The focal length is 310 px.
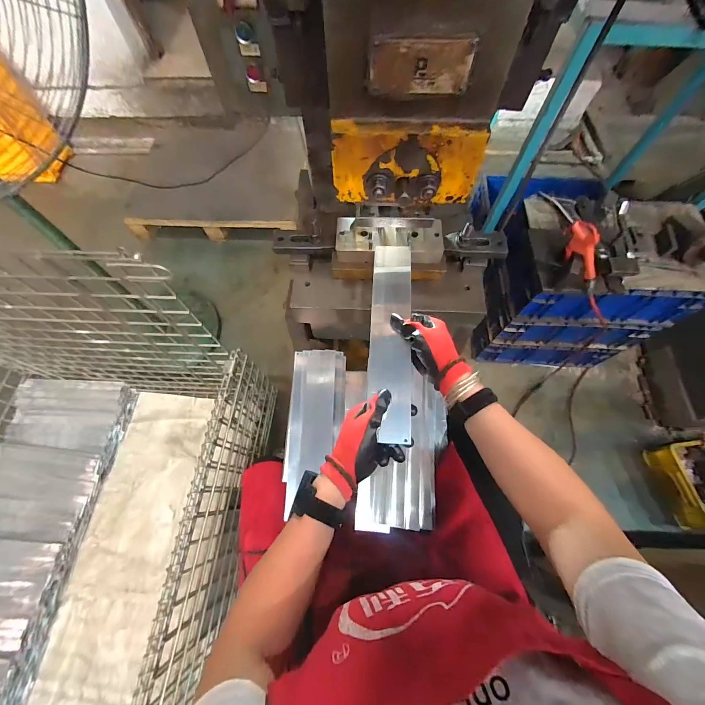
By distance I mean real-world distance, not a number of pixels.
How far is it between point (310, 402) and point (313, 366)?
76 mm

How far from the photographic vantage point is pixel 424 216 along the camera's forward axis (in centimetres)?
47.9

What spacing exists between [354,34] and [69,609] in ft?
4.334

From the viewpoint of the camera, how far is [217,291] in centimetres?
138.6

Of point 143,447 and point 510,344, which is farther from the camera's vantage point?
point 510,344

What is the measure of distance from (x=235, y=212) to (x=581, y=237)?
1366mm

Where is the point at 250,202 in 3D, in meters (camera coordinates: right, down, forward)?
(-0.478, -0.701, 1.469)

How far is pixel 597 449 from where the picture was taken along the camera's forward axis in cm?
104.5

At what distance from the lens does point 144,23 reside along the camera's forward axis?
131.8cm

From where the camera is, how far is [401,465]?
57.0 centimetres

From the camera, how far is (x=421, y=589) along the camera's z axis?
0.976 ft

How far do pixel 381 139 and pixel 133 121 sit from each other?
75.09 inches

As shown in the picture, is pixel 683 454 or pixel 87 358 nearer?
pixel 87 358

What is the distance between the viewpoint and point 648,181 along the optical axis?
127.3 centimetres

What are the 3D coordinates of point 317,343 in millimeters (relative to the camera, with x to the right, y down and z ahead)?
(-92, -23, 833)

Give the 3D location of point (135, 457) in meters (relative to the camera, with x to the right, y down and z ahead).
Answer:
(-0.667, 0.323, 0.967)

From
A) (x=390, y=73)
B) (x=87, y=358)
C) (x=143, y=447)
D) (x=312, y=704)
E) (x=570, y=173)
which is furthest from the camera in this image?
(x=570, y=173)

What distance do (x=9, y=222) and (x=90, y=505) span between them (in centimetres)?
78.5

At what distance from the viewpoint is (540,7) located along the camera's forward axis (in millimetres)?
279

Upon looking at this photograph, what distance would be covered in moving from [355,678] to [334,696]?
0.018m

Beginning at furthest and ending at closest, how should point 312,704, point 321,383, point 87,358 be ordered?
point 87,358
point 321,383
point 312,704

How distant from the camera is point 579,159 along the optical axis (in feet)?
5.130

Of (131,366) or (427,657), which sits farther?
(131,366)
